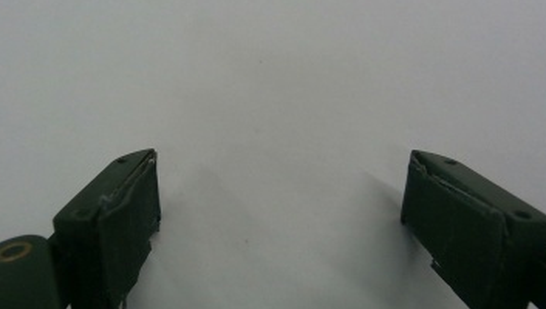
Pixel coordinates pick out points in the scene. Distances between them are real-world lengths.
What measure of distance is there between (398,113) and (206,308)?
95mm

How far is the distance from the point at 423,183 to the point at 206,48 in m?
0.097

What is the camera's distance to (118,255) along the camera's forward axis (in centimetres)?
6.6

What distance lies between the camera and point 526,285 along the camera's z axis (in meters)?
0.070

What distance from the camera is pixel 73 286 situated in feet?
0.198

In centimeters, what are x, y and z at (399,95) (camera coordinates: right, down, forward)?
(4.9, -2.3, 13.2)

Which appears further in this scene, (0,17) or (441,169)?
(0,17)

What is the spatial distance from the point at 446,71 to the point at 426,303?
3.57 inches

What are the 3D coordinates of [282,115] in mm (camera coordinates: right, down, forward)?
(3, -15, 127)

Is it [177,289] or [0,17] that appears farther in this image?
[0,17]

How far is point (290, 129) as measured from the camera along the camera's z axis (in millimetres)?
125

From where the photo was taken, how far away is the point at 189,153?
11.9cm

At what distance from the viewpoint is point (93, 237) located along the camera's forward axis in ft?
0.193

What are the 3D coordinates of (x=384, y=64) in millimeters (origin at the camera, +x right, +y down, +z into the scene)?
(45, -37, 140)

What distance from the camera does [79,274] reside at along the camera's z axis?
60mm

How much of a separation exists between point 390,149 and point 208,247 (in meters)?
0.072

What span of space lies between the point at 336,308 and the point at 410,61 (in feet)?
0.330

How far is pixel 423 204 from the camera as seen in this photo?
0.091 m

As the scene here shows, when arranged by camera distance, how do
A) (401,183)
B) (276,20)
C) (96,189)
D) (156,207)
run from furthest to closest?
(276,20)
(401,183)
(156,207)
(96,189)

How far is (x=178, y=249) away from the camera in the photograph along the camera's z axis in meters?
0.104

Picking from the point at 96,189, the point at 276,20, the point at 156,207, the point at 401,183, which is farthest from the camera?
the point at 276,20

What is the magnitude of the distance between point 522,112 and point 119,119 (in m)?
0.152
